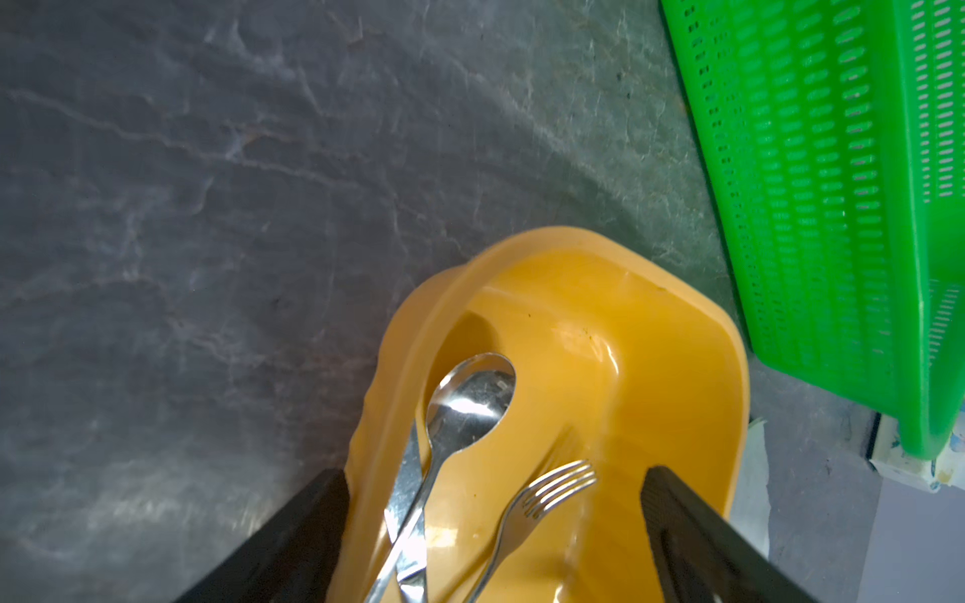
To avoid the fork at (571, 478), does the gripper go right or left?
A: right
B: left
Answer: B: left
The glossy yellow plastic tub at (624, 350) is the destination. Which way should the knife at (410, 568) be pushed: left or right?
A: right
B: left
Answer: A: right
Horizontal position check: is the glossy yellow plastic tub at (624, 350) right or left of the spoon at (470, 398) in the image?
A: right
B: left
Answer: A: right
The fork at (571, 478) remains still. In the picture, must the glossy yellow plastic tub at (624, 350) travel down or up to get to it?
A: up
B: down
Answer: B: down
